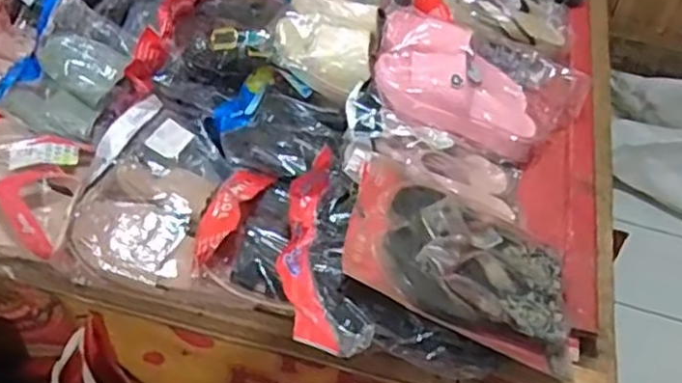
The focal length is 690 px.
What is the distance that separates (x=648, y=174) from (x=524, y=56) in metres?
0.949

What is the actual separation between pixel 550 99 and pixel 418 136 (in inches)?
11.09

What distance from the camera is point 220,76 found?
1.013 meters

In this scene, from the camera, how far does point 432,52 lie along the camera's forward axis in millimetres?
1008

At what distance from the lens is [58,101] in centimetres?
93.2

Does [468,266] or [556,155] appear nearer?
[468,266]

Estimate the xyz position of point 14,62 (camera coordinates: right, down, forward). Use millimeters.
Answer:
(-446, -177, 945)

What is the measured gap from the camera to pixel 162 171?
0.824 meters

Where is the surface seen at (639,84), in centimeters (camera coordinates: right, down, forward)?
(90.7, -32.5, 212.7)

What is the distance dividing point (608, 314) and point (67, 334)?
67.8 centimetres

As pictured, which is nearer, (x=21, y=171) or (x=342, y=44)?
(x=21, y=171)

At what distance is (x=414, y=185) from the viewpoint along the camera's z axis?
832mm

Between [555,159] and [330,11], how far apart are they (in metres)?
0.397

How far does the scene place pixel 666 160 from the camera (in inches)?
72.95

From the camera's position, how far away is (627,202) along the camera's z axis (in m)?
1.934

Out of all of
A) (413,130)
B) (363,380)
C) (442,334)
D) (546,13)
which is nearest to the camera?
(442,334)

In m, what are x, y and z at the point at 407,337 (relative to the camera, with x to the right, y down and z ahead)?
(0.069, 0.152, 0.719)

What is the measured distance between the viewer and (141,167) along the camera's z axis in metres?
0.816

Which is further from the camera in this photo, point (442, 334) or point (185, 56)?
point (185, 56)

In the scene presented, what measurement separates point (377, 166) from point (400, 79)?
17.3 centimetres

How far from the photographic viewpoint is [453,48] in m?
1.011

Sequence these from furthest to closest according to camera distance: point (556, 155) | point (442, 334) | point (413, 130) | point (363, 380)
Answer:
1. point (556, 155)
2. point (413, 130)
3. point (363, 380)
4. point (442, 334)

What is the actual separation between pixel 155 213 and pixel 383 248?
0.854 feet
